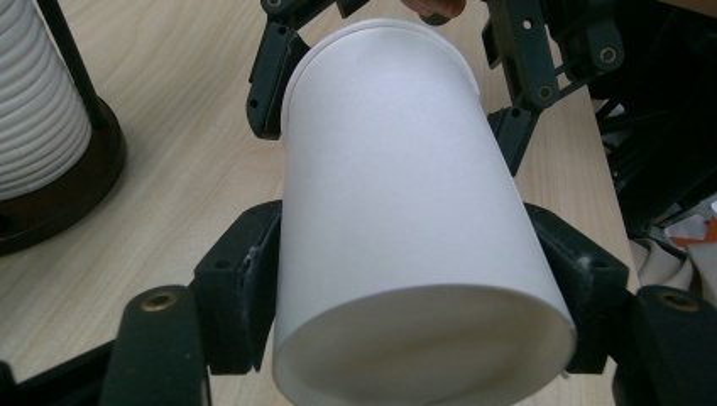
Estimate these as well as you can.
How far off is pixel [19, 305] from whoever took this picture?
14.5 centimetres
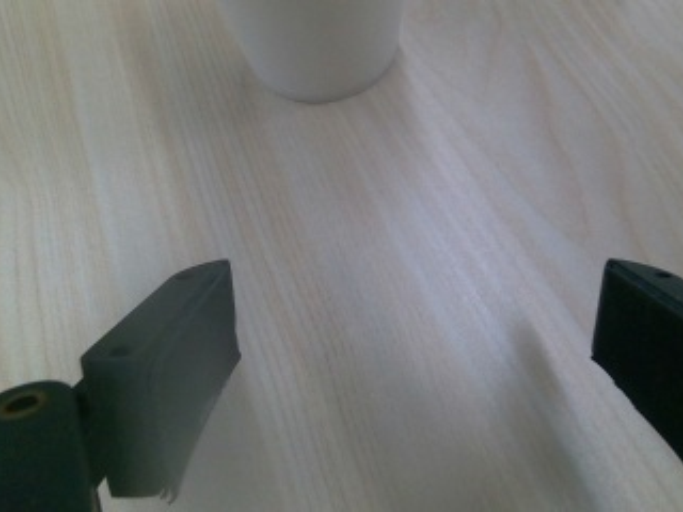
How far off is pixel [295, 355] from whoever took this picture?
12.9 centimetres
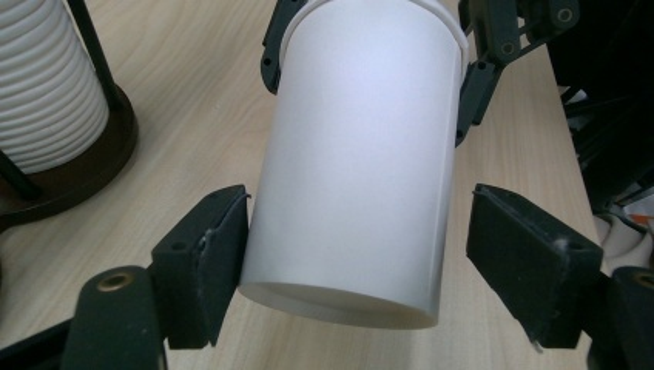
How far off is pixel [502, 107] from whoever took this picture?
29.8 centimetres
